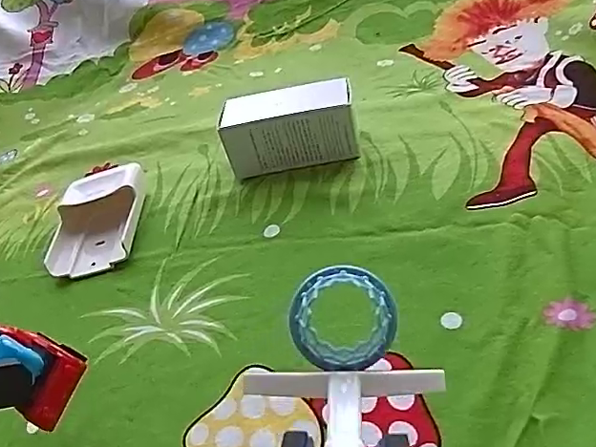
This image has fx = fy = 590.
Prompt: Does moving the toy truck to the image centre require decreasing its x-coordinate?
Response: no

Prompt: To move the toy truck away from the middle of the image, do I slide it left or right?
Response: left

